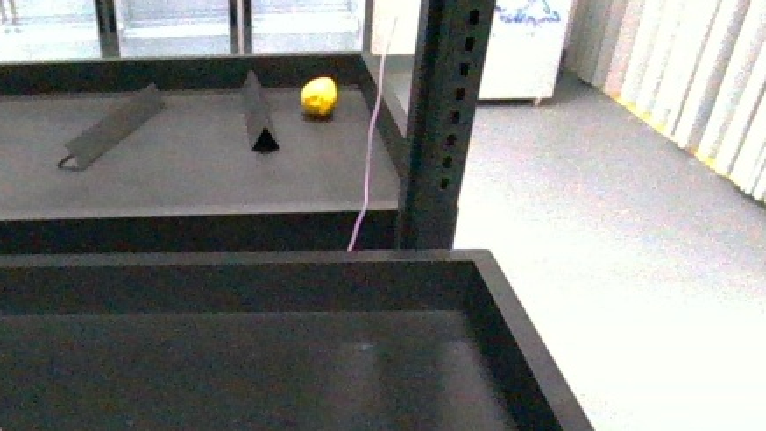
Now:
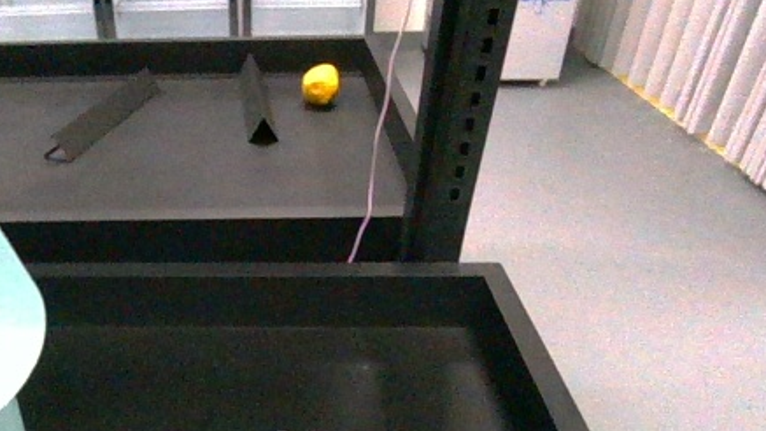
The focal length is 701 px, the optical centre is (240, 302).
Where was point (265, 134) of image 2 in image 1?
[267, 142]
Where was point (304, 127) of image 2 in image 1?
[304, 136]
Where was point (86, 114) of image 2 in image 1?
[96, 126]
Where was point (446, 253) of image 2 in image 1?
[438, 240]
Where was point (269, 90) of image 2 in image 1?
[270, 103]
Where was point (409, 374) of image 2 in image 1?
[405, 352]
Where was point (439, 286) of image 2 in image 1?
[432, 270]
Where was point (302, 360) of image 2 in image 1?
[304, 341]
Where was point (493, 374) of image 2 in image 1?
[484, 350]
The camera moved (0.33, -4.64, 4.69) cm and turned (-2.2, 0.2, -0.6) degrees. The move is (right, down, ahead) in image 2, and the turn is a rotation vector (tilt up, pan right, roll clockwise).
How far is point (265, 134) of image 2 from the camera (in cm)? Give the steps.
In image 1: (267, 142)
Lens distortion: small
Without the rotation = (267, 142) rotated by (2.2, -0.2, 0.6) degrees = (267, 114)
Shift in y = 114 − 134 = -20 px
Pixels from centre = 114 − 302 = -188 px
Depth = (focal length × move down − pixels from centre × move ahead) ÷ shift = (701 × (-4.64) − (-188) × 4.69) ÷ (-20) = (-3252.64 − (-881.72)) ÷ (-20) = -2370.92 ÷ (-20) = 118.5 cm
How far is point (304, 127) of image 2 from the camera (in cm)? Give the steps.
In image 1: (304, 136)
Lens distortion: small
Without the rotation = (304, 136) rotated by (2.2, -0.2, 0.6) degrees = (304, 108)
Shift in y = 108 − 127 = -19 px
Pixels from centre = 108 − 302 = -194 px
Depth = (focal length × move down − pixels from centre × move ahead) ÷ shift = (701 × (-4.64) − (-194) × 4.69) ÷ (-19) = (-3252.64 − (-909.86)) ÷ (-19) = -2342.78 ÷ (-19) = 123.3 cm
